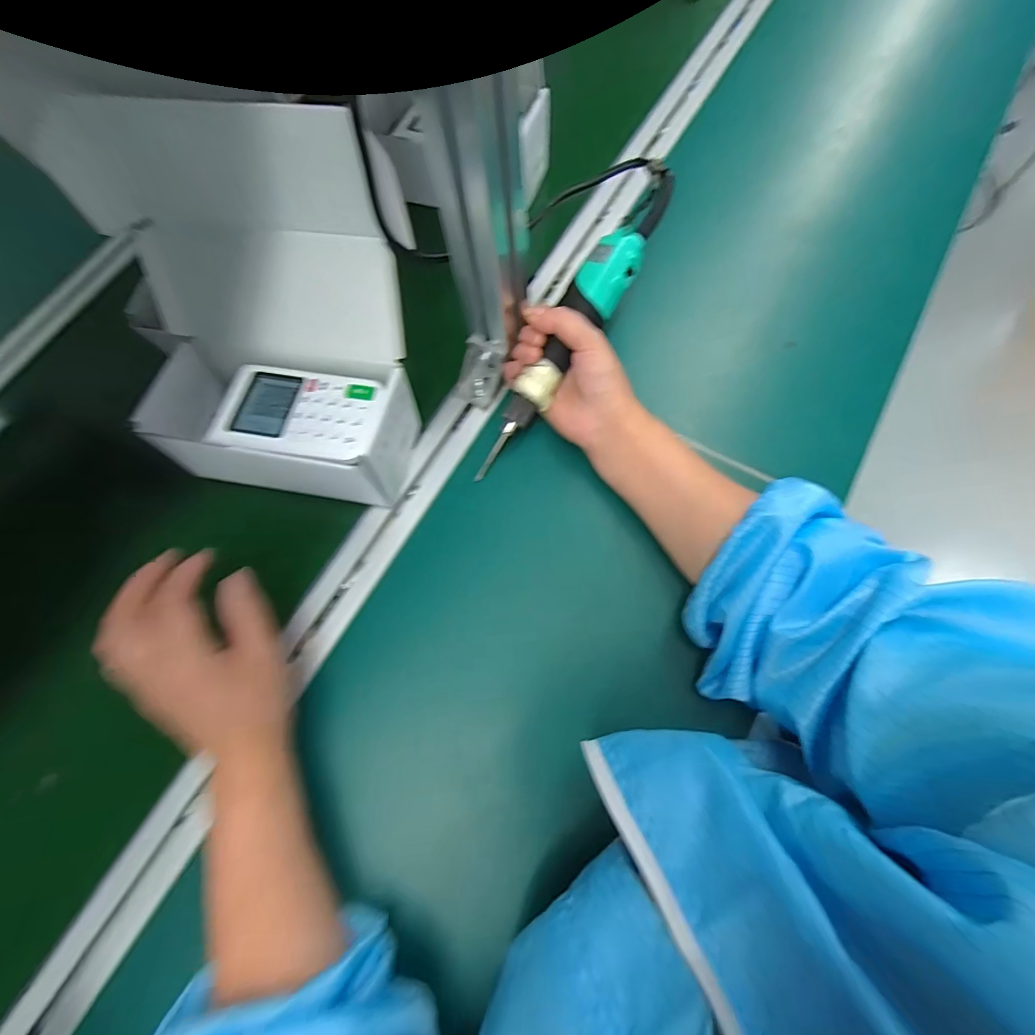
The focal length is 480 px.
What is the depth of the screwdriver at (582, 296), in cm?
38.3
